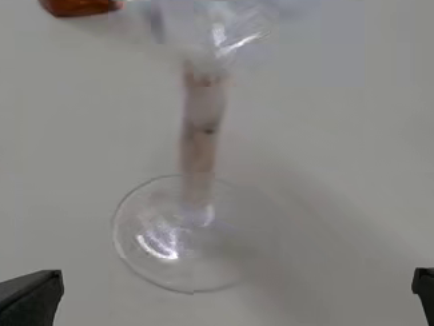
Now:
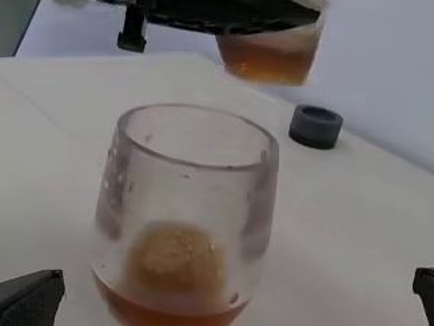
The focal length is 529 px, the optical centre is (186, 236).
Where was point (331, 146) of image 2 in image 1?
out of view
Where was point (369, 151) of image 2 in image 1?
out of view
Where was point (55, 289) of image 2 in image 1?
on the gripper
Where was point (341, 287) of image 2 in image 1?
out of view
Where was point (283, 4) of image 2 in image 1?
out of view
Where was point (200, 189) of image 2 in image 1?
out of view
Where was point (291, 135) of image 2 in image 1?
out of view
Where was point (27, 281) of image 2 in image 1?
on the gripper
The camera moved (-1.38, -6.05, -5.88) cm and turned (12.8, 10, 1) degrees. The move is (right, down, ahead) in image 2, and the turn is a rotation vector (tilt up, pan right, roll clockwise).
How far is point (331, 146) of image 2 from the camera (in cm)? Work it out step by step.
Match in image 1: out of view, so can't triangulate
Depth ≈ 66.4 cm
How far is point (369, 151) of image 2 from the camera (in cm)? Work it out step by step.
Match in image 1: out of view, so can't triangulate
Depth ≈ 69.0 cm
